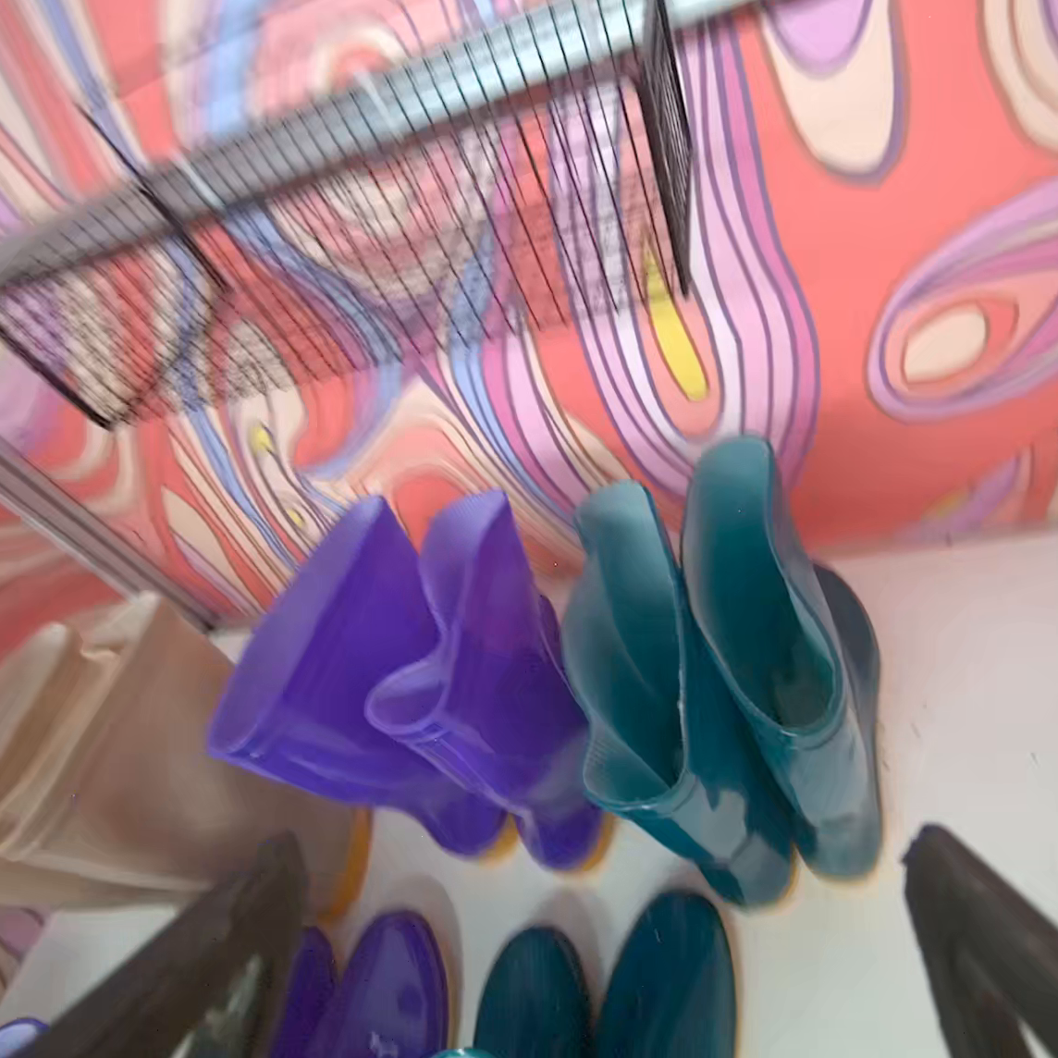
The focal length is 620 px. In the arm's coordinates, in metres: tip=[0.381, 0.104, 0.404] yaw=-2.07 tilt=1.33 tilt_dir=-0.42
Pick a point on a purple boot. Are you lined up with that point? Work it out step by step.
Purple boot: pixel (478, 707)
Where the gripper would land, going straight down: below the image
Gap right in the image ~ -0.124 m
Gap up in the image ~ 0.144 m
Image right, in the arm's axes = (cos(yaw), sin(yaw)) = (cos(-2.07), sin(-2.07)) = (-0.479, -0.878)
Image up, in the arm's axes = (-sin(yaw), cos(yaw)) = (0.878, -0.479)
Move = gap right * image right + gap up * image up = -0.124 * (-0.479, -0.878) + 0.144 * (0.878, -0.479) = (0.186, 0.040) m
Target = tip + move = (0.381, 0.104) + (0.186, 0.040) = (0.567, 0.144) m
Length of the move = sqrt(0.186**2 + 0.040**2) = 0.190 m
Lined up (within 0.02 m)? 0.190 >= 0.02, so no
